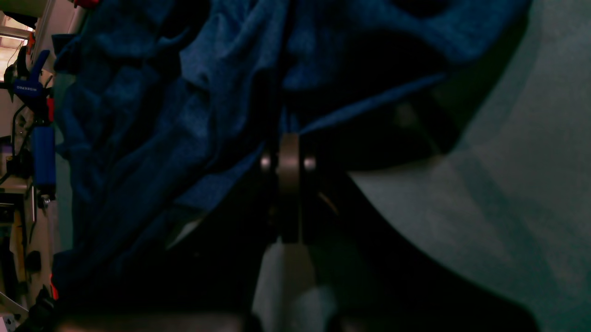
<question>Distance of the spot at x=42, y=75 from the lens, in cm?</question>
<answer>It's roughly 51.1 cm from the lens.</answer>
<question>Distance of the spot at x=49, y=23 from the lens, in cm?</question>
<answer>It's roughly 50.6 cm from the lens.</answer>
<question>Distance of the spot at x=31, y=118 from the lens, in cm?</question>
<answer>It's roughly 52.9 cm from the lens.</answer>
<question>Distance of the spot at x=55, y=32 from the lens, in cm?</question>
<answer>It's roughly 47.4 cm from the lens.</answer>
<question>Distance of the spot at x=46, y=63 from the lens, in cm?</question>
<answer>It's roughly 50.2 cm from the lens.</answer>
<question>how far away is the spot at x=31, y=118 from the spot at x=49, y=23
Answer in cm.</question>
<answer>They're about 20.2 cm apart.</answer>
